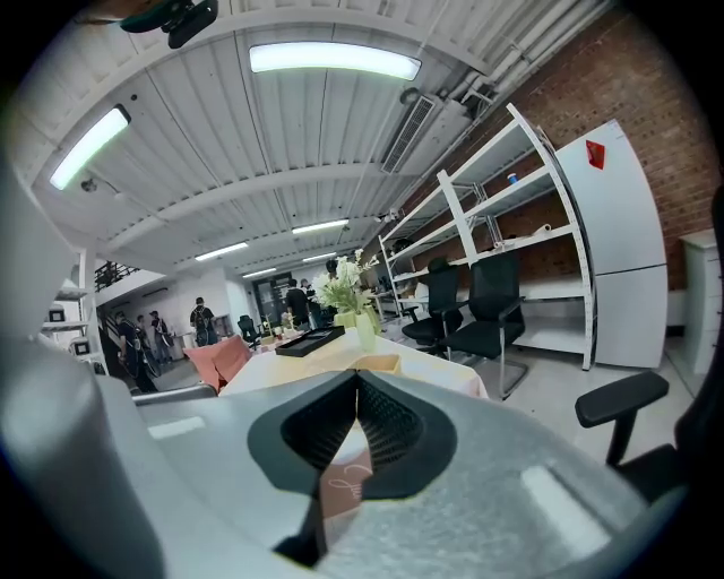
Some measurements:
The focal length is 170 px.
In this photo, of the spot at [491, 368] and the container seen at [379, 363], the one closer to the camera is the container seen at [379, 363].
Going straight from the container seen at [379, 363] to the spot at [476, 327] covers 4.2 feet.
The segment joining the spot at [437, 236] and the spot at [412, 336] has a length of 4.4 feet.
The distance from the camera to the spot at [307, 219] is 12.3 feet.
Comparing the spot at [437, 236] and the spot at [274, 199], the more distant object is the spot at [274, 199].
